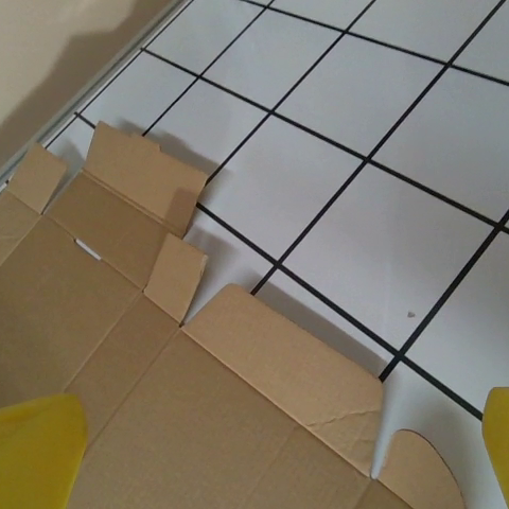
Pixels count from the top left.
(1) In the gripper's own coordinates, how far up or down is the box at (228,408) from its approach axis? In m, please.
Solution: down 0.126 m
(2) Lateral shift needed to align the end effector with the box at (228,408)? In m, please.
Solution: left 0.030 m
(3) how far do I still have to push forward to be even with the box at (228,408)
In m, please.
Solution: 0.122 m
